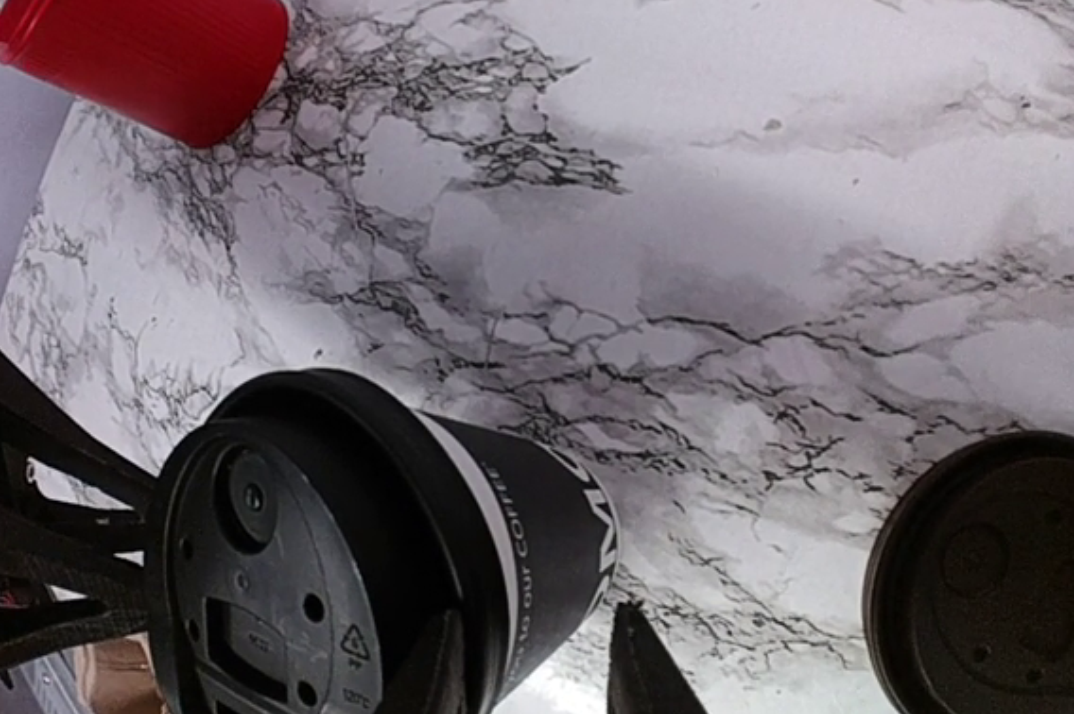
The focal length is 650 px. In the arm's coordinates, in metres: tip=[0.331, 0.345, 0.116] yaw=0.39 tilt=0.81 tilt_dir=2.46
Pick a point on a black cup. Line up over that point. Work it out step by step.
Black cup: at (328, 514)
Spot straight below the gripper: (688, 554)
Error right in the picture ≈ -0.025 m
Error up in the picture ≈ 0.021 m
Picture right, in the arm's axes = (cos(yaw), sin(yaw)) = (cos(0.39), sin(0.39)) = (0.925, 0.380)
Picture up, in the arm's axes = (-sin(yaw), cos(yaw)) = (-0.380, 0.925)
Move = error right × picture right + error up × picture up = -0.025 × (0.925, 0.380) + 0.021 × (-0.380, 0.925) = (-0.031, 0.010) m
Target = tip + move = (0.331, 0.345) + (-0.031, 0.010) = (0.300, 0.355) m
Distance to move = √((-0.031)² + 0.010²) = 0.033 m
Lined up before the move (within 0.02 m)? 0.033 ≥ 0.02, so no
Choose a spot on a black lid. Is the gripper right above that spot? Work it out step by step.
Black lid: at (1008, 571)
Spot straight below the gripper: (688, 554)
Error right in the picture ≈ 0.091 m
Error up in the picture ≈ -0.006 m
Picture right, in the arm's axes = (cos(yaw), sin(yaw)) = (cos(0.39), sin(0.39)) = (0.925, 0.380)
Picture up, in the arm's axes = (-sin(yaw), cos(yaw)) = (-0.380, 0.925)
Move = error right × picture right + error up × picture up = 0.091 × (0.925, 0.380) + (-0.006) × (-0.380, 0.925) = (0.086, 0.029) m
Target = tip + move = (0.331, 0.345) + (0.086, 0.029) = (0.417, 0.374) m
Distance to move = √(0.086² + 0.029²) = 0.091 m
Lined up (within 0.02 m)? 0.091 ≥ 0.02, so no
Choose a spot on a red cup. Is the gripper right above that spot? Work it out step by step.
Red cup: at (125, 16)
Spot straight below the gripper: (688, 554)
Error right in the picture ≈ -0.218 m
Error up in the picture ≈ 0.225 m
Picture right, in the arm's axes = (cos(yaw), sin(yaw)) = (cos(0.39), sin(0.39)) = (0.925, 0.380)
Picture up, in the arm's axes = (-sin(yaw), cos(yaw)) = (-0.380, 0.925)
Move = error right × picture right + error up × picture up = -0.218 × (0.925, 0.380) + 0.225 × (-0.380, 0.925) = (-0.287, 0.125) m
Target = tip + move = (0.331, 0.345) + (-0.287, 0.125) = (0.044, 0.470) m
Distance to move = √((-0.287)² + 0.125²) = 0.313 m
Lined up (within 0.02 m)? 0.313 ≥ 0.02, so no
